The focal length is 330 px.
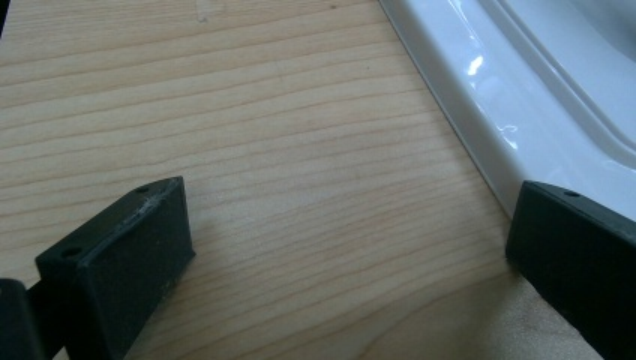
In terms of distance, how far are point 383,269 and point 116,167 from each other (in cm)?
9.3

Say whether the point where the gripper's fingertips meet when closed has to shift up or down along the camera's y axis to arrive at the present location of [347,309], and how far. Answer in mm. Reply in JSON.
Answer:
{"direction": "down", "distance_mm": 29}

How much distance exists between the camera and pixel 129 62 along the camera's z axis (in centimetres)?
12.8

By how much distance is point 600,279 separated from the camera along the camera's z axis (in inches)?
2.47

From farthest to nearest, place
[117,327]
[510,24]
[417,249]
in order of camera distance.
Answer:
[510,24] → [417,249] → [117,327]

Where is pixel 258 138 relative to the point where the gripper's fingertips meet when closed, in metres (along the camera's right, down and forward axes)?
(-0.030, -0.022, 0.000)

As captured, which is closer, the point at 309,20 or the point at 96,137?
the point at 96,137

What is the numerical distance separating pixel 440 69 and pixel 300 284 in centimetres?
9.2

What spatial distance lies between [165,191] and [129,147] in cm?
4.9

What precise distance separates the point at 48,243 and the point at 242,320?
0.065 meters

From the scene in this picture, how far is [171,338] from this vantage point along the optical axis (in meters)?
0.088

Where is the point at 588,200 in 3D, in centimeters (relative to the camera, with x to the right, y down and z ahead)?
(5.9, 0.4, 7.0)

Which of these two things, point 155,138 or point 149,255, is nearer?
point 149,255

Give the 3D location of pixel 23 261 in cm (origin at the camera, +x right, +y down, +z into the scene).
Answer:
(-8.8, 2.4, 9.6)

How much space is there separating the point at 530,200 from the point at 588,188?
44mm

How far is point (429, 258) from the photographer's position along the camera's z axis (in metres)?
0.097

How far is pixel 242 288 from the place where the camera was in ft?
0.307

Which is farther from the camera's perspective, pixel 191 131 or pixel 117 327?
pixel 191 131

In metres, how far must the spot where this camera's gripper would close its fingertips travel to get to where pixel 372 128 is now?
0.028

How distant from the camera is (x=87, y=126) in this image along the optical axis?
0.115 meters

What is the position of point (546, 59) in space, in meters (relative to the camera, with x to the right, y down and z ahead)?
(0.090, -0.048, 0.127)

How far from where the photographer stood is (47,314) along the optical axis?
0.052 meters

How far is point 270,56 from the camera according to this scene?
0.130 metres

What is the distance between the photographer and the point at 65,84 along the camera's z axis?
4.83 inches

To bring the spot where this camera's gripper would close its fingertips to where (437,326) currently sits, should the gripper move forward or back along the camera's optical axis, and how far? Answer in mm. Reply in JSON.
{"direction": "back", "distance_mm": 24}

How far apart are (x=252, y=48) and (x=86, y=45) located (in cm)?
6.8

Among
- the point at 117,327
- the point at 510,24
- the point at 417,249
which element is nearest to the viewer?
the point at 117,327
